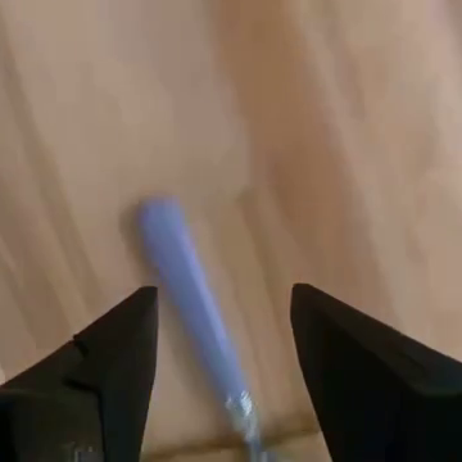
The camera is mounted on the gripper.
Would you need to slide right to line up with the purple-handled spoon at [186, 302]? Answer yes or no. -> No.
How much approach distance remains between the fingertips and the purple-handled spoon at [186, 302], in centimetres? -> Roughly 5.3 cm.
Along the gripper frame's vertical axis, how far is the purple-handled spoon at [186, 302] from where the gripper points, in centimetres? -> Down by 3.1 cm.
